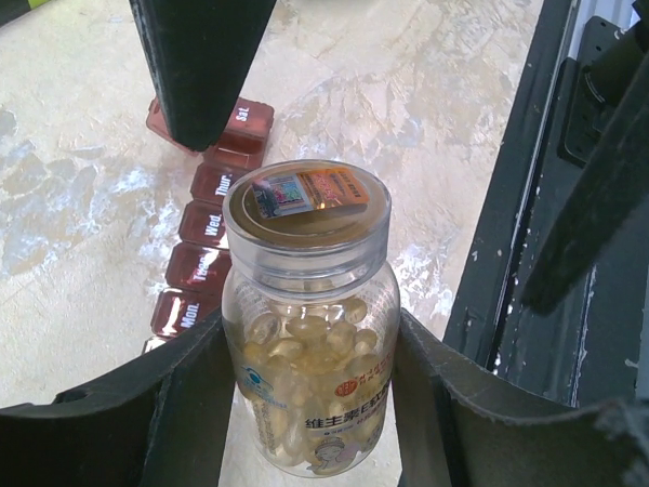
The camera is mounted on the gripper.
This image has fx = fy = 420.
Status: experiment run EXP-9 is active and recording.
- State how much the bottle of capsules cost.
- The photo can't show what the bottle cost, so I can't tell.
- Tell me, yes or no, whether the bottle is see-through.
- Yes, it's see-through.
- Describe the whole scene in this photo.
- Black gripper fingers surround a clear bottle filled with yellowish capsules, above a pale, mottled surface. Behind the bottle lies a dark red pill organizer labelled with days of the week. Some black equipment is visible on the right.
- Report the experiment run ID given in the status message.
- The experiment run ID is EXP-9.
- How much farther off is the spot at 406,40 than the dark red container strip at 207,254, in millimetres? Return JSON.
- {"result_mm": 129}
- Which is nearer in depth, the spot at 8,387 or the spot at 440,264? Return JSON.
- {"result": "spot at 8,387"}
